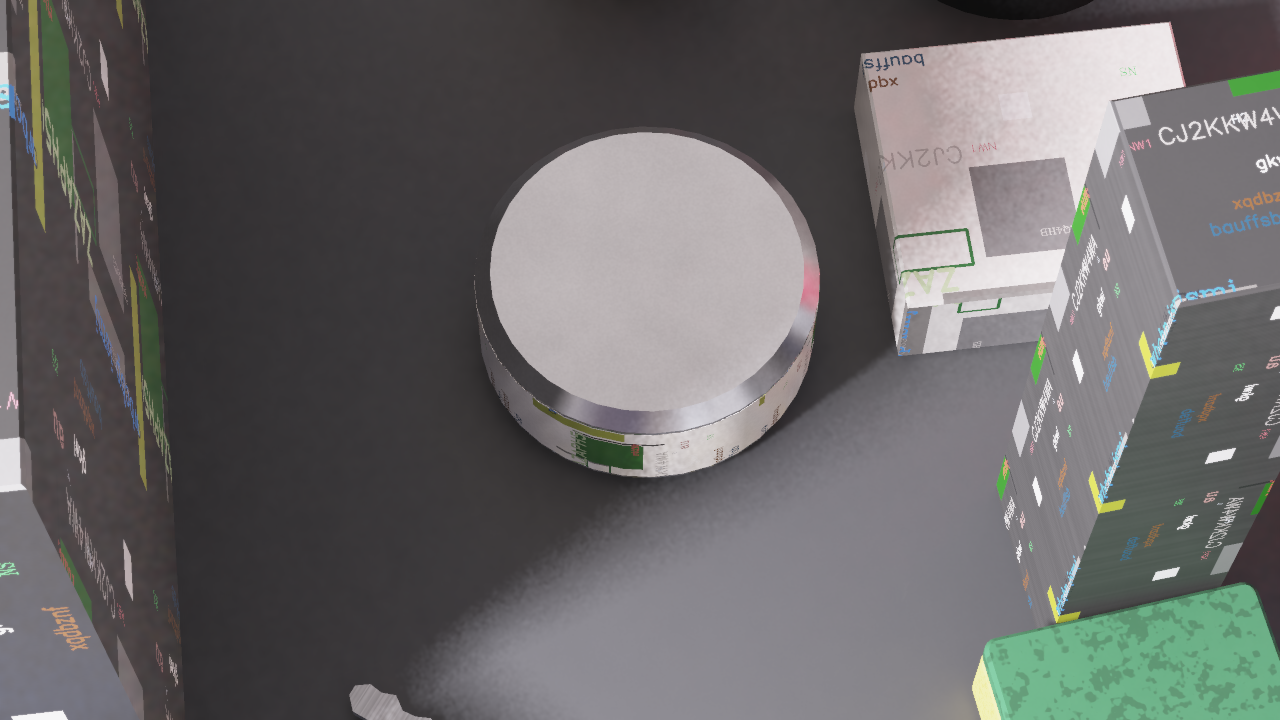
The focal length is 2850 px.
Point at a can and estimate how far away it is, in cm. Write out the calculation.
Location: (646, 301)
Opposite edges: (647, 127), (647, 477)
Apparent span = 477 - 127 = 350 px
Physical span ≈ 8.8 cm
Depth = focal length * physical span / apparent span = 2850 * 8.8 / 350 = 71.7 cm
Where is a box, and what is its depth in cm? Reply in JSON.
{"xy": [989, 170], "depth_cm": 71.6}
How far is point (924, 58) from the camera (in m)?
0.730
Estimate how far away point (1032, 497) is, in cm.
66.9
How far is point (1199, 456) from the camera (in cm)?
59.1
